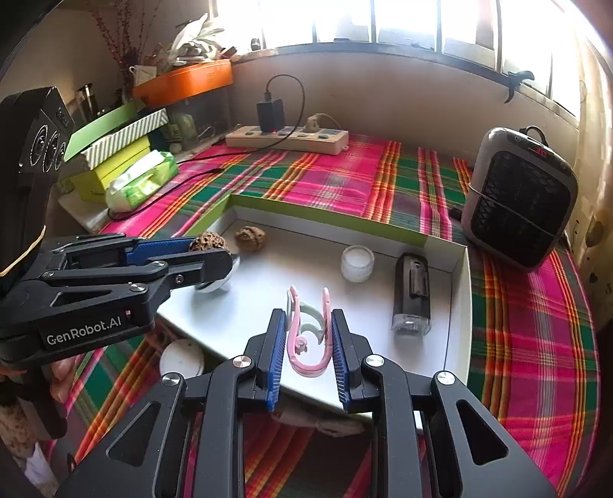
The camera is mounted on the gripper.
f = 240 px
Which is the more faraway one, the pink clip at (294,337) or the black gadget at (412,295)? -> black gadget
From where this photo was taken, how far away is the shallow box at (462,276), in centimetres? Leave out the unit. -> 15.7
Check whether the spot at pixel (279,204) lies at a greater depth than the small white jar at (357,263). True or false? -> true
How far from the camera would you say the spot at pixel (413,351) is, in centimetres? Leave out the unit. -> 14.6
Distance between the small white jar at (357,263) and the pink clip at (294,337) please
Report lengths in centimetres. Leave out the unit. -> 9.4
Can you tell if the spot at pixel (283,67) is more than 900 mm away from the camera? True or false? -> false
